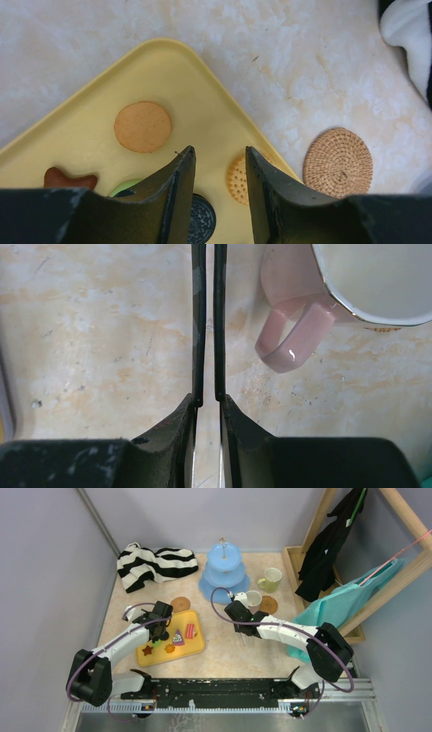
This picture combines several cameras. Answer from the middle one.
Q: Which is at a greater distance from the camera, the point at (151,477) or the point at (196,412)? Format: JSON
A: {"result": "point at (196,412)"}
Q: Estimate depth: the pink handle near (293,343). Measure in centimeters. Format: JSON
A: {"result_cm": 9}
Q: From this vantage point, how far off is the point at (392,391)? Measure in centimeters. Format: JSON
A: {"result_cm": 22}
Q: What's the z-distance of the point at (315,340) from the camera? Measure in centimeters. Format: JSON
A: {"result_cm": 9}
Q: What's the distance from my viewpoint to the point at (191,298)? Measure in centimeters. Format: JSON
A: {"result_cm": 19}
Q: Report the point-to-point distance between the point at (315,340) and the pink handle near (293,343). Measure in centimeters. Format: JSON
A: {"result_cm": 1}
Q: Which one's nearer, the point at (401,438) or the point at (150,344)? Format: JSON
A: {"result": "point at (150,344)"}
